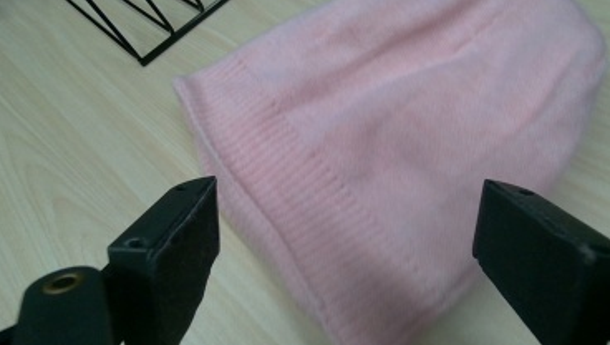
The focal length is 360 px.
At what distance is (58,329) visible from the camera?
2.04 inches

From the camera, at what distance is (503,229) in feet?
0.28

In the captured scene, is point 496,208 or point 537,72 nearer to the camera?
point 496,208

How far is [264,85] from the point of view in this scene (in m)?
0.20

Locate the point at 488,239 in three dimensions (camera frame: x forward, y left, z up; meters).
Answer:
(0.091, -0.047, -0.017)

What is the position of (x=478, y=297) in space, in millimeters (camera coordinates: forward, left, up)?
(157, -76, -55)

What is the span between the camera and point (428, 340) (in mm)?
153

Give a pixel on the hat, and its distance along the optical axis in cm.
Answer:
(408, 138), 17.4 cm

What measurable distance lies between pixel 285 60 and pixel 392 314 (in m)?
0.14

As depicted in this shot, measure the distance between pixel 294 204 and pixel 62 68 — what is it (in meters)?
0.24

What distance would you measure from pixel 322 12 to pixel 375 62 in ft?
0.15

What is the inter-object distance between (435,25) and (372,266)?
13.6 centimetres

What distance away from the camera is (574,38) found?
172 mm

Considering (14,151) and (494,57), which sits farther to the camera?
(14,151)

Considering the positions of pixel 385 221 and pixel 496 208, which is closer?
pixel 496 208

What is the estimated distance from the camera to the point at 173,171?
0.728 ft

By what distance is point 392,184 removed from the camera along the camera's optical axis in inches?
6.72

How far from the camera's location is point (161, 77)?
0.26 m
